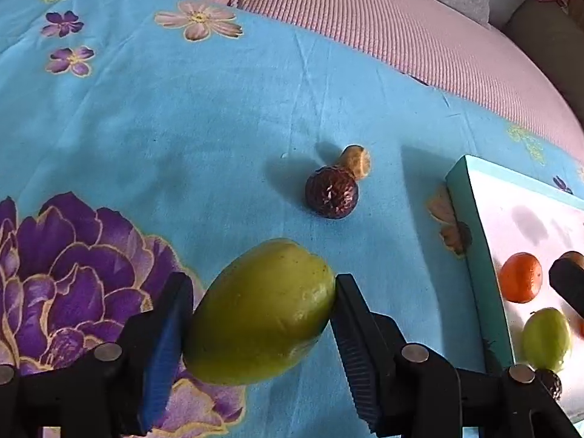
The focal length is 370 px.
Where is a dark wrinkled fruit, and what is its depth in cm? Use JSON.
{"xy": [332, 186], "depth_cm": 22.2}
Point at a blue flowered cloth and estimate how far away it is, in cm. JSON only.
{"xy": [66, 143], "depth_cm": 21.4}
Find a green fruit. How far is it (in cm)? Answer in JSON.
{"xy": [265, 310], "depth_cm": 9.5}
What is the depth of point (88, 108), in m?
0.237
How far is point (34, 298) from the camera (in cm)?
15.0
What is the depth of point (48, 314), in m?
0.149
